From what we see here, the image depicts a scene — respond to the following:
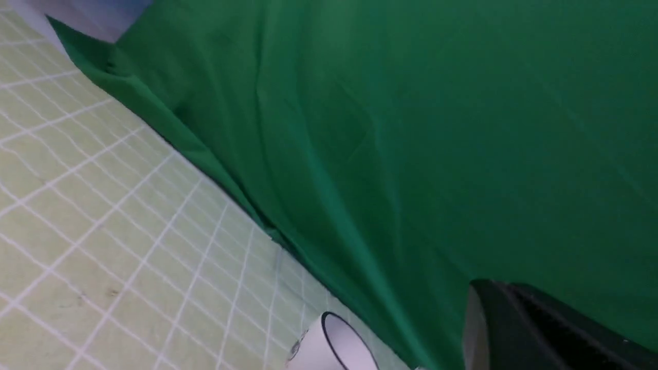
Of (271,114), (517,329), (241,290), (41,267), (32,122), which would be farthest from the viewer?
(271,114)

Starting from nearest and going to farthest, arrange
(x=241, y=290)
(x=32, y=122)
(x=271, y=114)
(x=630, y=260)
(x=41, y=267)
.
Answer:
1. (x=41, y=267)
2. (x=32, y=122)
3. (x=241, y=290)
4. (x=271, y=114)
5. (x=630, y=260)

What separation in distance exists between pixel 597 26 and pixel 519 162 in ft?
0.66

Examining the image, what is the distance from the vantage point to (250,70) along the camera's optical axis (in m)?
0.62

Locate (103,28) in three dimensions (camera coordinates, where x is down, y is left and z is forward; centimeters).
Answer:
(-25.4, 35.5, 72.9)

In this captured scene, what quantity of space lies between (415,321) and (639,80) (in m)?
0.47

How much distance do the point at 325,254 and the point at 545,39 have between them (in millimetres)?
419

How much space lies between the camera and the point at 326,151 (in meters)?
0.65

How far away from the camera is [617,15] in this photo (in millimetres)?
609

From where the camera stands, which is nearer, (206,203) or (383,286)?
(206,203)

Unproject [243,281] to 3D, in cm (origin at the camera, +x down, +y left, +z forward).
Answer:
(9.8, 9.3, 49.7)

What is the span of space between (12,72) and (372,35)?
40.5 centimetres

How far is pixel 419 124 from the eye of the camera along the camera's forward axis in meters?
0.65

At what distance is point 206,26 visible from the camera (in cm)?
60.6

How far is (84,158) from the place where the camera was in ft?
1.40

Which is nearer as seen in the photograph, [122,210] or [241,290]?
[122,210]

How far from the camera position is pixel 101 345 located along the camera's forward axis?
0.29 meters

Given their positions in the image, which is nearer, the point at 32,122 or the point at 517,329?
the point at 517,329

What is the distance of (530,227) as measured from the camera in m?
0.69

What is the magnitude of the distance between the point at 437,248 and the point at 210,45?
43.2cm

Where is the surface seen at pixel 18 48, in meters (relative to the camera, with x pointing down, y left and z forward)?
(-0.146, 0.320, 0.477)

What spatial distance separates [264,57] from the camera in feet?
2.02

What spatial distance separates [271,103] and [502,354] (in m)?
0.57
